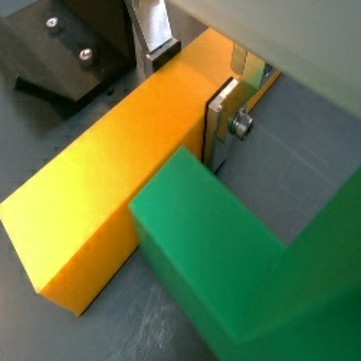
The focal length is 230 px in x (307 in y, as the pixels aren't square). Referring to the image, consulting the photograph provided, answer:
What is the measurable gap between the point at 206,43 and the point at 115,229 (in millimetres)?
100

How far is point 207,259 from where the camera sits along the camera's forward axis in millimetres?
75

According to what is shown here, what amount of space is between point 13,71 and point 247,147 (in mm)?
147

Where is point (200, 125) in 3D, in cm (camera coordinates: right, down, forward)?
(1.0, -2.1, 11.4)

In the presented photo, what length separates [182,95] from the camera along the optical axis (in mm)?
118

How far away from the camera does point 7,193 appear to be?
135 mm

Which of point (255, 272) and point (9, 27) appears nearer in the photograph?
point (255, 272)

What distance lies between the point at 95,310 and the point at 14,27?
201mm

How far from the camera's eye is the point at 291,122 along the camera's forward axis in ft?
0.535

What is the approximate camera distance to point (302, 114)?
16.7cm

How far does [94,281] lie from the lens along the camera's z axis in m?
0.101

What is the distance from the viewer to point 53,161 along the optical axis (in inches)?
3.90

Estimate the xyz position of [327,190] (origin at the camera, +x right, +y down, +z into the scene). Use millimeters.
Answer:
(92, 5, 140)

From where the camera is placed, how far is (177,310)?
0.111m

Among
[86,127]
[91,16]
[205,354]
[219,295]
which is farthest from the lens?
[91,16]

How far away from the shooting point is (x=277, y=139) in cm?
15.6

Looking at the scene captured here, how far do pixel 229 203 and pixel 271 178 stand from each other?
72 mm

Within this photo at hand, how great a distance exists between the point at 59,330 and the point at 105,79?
0.423 ft

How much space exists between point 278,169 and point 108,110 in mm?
123

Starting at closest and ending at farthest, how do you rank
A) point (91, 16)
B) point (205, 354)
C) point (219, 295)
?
1. point (219, 295)
2. point (205, 354)
3. point (91, 16)

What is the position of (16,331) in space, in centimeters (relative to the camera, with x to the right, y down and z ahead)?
(-7.8, 5.4, 10.5)

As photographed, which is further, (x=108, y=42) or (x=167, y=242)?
(x=108, y=42)
